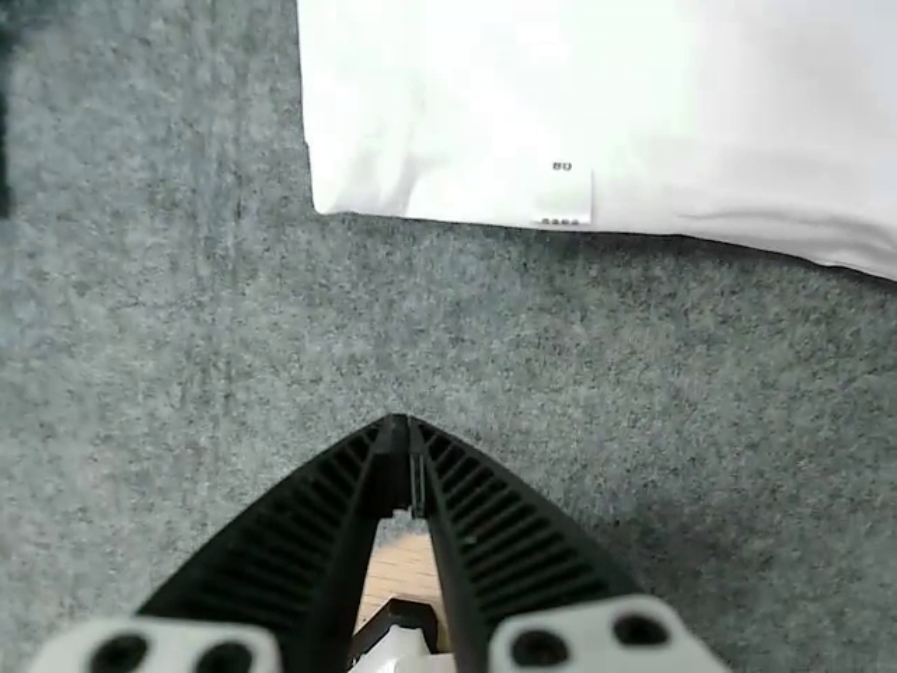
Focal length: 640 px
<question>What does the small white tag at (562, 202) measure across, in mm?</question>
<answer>14 mm</answer>
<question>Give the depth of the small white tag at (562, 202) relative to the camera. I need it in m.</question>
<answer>0.162 m</answer>
